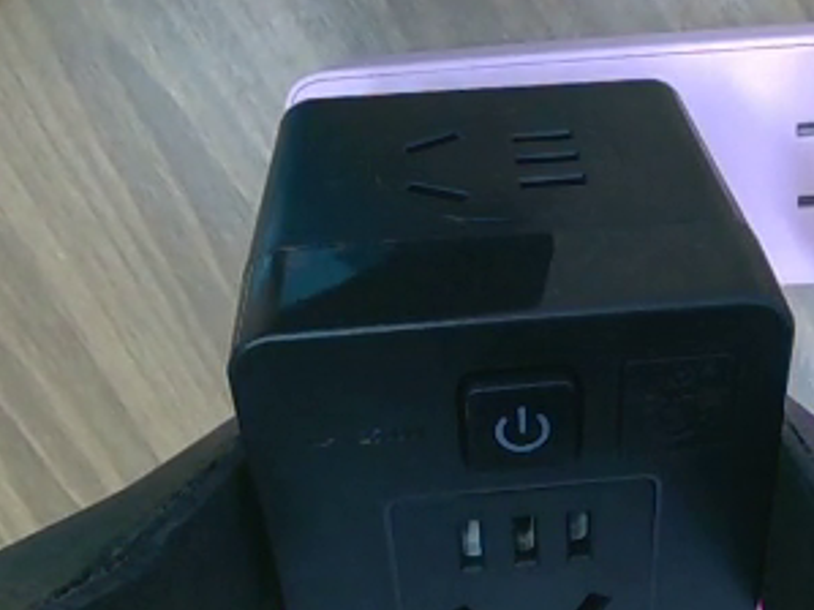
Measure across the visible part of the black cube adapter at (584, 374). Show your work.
Real size ≈ 5.8 cm
Edges: (239, 411), (791, 352)
Apparent size = √((791 − 239)² + (411 − 352)²) = 555 px
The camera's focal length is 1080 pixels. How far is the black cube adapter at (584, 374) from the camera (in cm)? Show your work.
Distance = focal length × real size / apparent size = 1080 × 5.8 / 555 = 11.3 cm
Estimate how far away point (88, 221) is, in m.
0.230
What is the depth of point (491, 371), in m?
0.110
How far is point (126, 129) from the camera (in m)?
0.225
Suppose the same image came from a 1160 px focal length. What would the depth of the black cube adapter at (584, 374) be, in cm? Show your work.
Distance = focal length × real size / apparent size = 1160 × 5.8 / 555 = 12.1 cm
